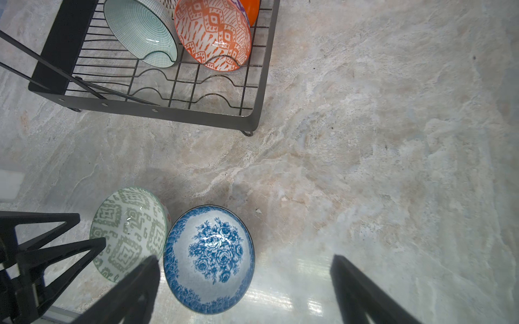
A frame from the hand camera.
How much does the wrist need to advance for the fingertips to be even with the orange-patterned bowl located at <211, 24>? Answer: 304 mm
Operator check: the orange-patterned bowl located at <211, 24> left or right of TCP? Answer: left
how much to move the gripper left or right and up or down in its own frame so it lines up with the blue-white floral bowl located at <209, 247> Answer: left: 51 mm and down: 141 mm
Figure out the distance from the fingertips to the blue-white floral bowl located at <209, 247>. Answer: 196 mm
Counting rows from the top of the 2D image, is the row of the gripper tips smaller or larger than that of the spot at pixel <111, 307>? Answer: smaller
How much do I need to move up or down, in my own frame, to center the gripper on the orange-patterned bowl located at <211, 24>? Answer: up: 144 mm
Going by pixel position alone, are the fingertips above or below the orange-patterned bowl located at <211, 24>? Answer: below
